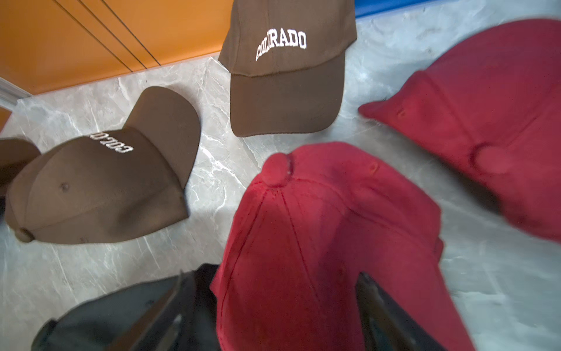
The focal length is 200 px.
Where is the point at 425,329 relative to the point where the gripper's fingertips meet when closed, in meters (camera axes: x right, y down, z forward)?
(0.081, 0.029, 0.011)

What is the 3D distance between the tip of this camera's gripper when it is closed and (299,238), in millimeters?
31

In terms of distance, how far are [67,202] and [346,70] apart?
35.0cm

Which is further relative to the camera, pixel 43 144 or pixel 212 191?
pixel 43 144

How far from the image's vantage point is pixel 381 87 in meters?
0.247

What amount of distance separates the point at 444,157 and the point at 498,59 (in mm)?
64

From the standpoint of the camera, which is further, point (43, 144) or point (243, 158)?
point (43, 144)

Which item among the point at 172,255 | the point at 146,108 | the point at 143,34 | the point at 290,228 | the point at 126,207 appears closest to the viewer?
the point at 290,228

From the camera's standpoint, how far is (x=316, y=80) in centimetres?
24.5

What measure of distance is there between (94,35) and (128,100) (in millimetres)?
117

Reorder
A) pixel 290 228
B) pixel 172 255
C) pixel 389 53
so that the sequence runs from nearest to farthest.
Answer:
pixel 290 228, pixel 172 255, pixel 389 53

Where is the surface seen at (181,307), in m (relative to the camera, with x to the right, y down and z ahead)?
(-0.040, 0.055, 0.085)

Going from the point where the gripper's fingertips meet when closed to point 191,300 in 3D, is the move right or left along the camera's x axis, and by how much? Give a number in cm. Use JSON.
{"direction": "left", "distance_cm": 4.1}

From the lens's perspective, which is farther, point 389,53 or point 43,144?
point 43,144

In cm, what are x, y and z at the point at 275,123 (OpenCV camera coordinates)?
(0.2, -5.2, 22.7)

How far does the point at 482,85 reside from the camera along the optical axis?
0.117m

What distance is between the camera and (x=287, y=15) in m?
0.221

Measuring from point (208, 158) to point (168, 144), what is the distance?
57 mm

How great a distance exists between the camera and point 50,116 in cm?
41.3

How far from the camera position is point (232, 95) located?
29.7 cm

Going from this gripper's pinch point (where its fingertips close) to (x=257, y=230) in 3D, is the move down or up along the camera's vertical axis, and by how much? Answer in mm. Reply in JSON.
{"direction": "up", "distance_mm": 25}

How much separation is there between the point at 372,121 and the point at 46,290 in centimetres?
47.4

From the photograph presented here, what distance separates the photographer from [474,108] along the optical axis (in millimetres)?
115

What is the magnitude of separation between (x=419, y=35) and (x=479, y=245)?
245 millimetres

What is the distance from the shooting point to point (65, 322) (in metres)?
0.136

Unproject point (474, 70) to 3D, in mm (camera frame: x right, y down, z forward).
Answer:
(128, -60, 125)

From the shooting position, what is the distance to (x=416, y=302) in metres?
0.104
